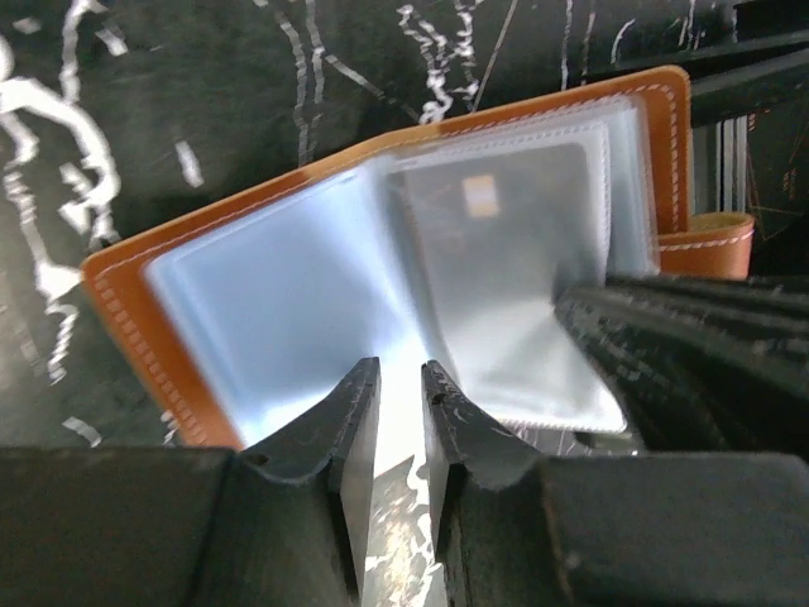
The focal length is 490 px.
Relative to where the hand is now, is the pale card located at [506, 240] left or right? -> Right.
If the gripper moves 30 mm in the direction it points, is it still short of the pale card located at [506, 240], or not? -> nope
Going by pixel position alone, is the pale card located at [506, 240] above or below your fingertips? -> The pale card located at [506, 240] appears above the fingertips in the image.
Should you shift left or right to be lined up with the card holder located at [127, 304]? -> Left, I think.
